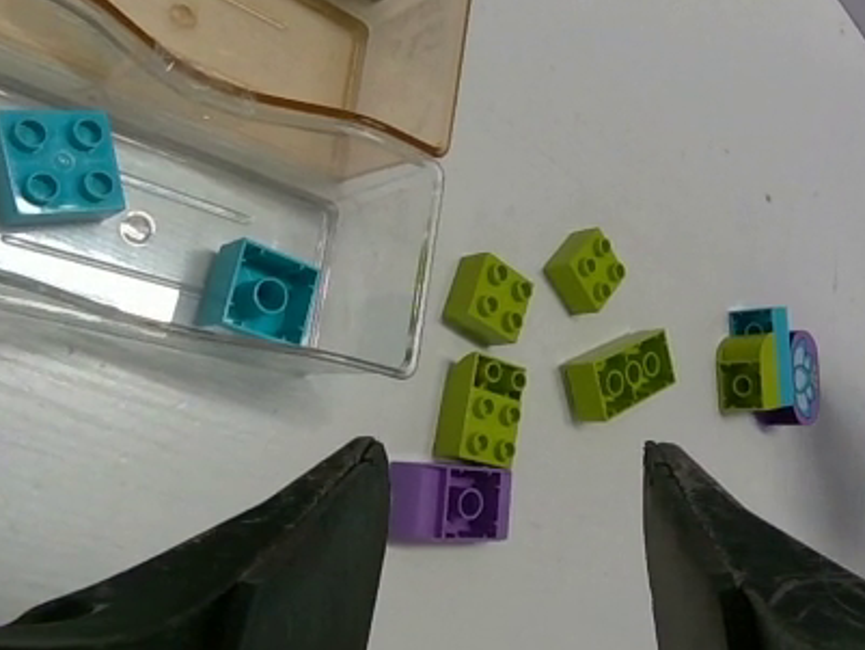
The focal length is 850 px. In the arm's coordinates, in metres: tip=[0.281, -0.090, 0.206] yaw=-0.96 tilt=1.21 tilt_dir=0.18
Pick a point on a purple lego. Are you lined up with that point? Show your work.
Purple lego: pixel (443, 502)
Where the gripper would land if lowered vertically: (100, 465)
Offset right in the picture ≈ 0.127 m
Offset up in the picture ≈ -0.013 m
Picture right, in the arm's axes = (cos(yaw), sin(yaw)) = (cos(-0.96), sin(-0.96)) = (0.574, -0.819)
Picture up, in the arm's axes = (-sin(yaw), cos(yaw)) = (0.819, 0.574)
Move = offset right × picture right + offset up × picture up = 0.127 × (0.574, -0.819) + (-0.013) × (0.819, 0.574) = (0.062, -0.111) m
Target = tip + move = (0.281, -0.090) + (0.062, -0.111) = (0.343, -0.201) m
Length of the move = √(0.062² + (-0.111)²) = 0.127 m
Lined up (within 0.02 m)? 0.127 ≥ 0.02, so no
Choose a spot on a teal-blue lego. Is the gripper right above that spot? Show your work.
Teal-blue lego: pixel (50, 160)
Where the gripper would land if lowered vertically: (100, 465)
Offset right in the picture ≈ -0.030 m
Offset up in the picture ≈ 0.092 m
Picture right, in the arm's axes = (cos(yaw), sin(yaw)) = (cos(-0.96), sin(-0.96)) = (0.574, -0.819)
Picture up, in the arm's axes = (-sin(yaw), cos(yaw)) = (0.819, 0.574)
Move = offset right × picture right + offset up × picture up = -0.030 × (0.574, -0.819) + 0.092 × (0.819, 0.574) = (0.058, 0.077) m
Target = tip + move = (0.281, -0.090) + (0.058, 0.077) = (0.339, -0.013) m
Length of the move = √(0.058² + 0.077²) = 0.096 m
Lined up (within 0.02 m)? 0.096 ≥ 0.02, so no
